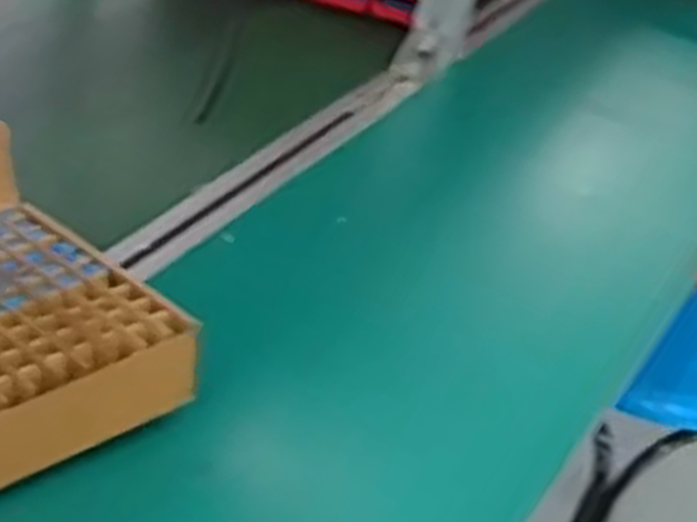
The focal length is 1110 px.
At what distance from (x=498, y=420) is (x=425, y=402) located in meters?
0.044

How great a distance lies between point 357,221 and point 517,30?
52.9 cm

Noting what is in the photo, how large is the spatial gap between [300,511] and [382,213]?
0.390 meters

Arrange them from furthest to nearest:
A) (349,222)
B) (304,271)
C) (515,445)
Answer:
(349,222)
(304,271)
(515,445)

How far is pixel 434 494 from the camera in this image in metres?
0.658

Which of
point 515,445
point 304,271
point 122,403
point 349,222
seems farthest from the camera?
point 349,222

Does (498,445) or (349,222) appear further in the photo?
(349,222)

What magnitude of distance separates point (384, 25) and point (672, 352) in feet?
1.659

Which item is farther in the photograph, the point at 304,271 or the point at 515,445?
the point at 304,271

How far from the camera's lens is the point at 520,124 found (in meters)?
1.253

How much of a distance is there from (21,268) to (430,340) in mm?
286

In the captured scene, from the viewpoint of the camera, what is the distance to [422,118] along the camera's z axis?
1.219 m

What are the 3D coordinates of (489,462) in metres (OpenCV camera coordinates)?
(0.079, 0.120, 0.689)

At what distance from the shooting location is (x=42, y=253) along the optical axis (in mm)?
692

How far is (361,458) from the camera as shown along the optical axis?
0.677 metres

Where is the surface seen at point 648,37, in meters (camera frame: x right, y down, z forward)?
(0.324, -0.250, 1.443)

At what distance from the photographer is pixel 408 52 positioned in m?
1.189

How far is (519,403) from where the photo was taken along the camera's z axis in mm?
740

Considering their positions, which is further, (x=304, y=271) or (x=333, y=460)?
(x=304, y=271)

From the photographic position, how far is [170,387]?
644 millimetres

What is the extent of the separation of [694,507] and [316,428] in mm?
1067

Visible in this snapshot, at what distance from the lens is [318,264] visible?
2.828 feet

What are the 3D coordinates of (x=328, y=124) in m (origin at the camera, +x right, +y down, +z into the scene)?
(-0.024, -0.123, 1.061)
